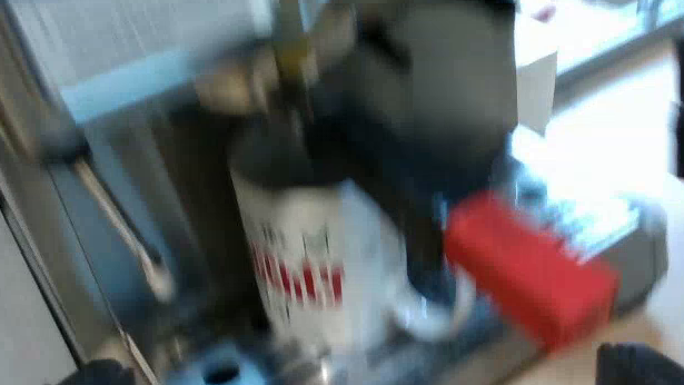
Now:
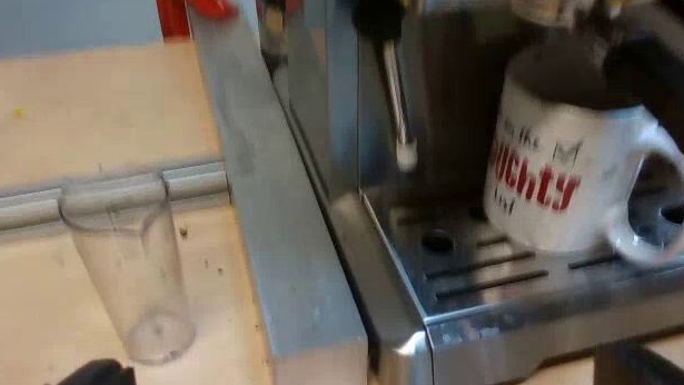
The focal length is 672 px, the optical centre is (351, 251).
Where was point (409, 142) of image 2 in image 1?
[157, 264]
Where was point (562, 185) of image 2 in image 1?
[326, 273]
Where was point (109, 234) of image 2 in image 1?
out of view
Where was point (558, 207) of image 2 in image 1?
[333, 299]
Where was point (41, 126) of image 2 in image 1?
out of view
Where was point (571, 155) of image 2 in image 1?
[321, 239]
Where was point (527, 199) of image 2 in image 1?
[299, 298]
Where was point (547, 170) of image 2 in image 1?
[305, 262]
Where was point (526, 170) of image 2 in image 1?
[285, 267]
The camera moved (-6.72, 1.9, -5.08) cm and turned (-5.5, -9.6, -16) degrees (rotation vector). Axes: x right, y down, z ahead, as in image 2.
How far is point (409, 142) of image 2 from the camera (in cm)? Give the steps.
In image 1: (157, 264)
Lens distortion: small
Without the rotation = (157, 264) rotated by (5.5, 9.6, 16) degrees = (285, 163)
Shift in x = 285 − 409 = -124 px
Pixels from centre = 285 − 351 = -66 px
Depth = (focal length × move right − pixels from centre × move ahead) ÷ shift = (672 × (-6.72) − (-66) × (-5.08)) ÷ (-124) = (-4515.84 − 335.28) ÷ (-124) = -4851.12 ÷ (-124) = 39.1 cm
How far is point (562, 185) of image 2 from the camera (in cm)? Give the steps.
In image 1: (326, 273)
Lens distortion: small
Without the rotation = (326, 273) rotated by (5.5, 9.6, 16) degrees = (442, 217)
Shift in x = 442 − 562 = -120 px
Pixels from centre = 442 − 351 = 91 px
Depth = (focal length × move right − pixels from centre × move ahead) ÷ shift = (672 × (-6.72) − 91 × (-5.08)) ÷ (-120) = (-4515.84 − (-462.28)) ÷ (-120) = -4053.56 ÷ (-120) = 33.8 cm
